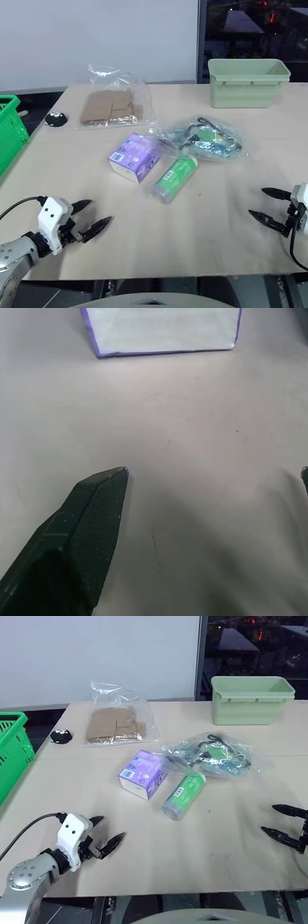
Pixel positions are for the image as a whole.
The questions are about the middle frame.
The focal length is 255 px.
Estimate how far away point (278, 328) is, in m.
0.178
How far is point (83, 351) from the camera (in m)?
0.154
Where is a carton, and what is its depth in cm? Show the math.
Position in the image: (162, 330)
Edge pixels: (88, 333), (238, 333)
Apparent size = 238 - 88 = 150 px
Actual size ≈ 8.8 cm
Depth = focal length * actual size / apparent size = 255 * 8.8 / 150 = 15.0 cm
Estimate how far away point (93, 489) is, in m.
0.071
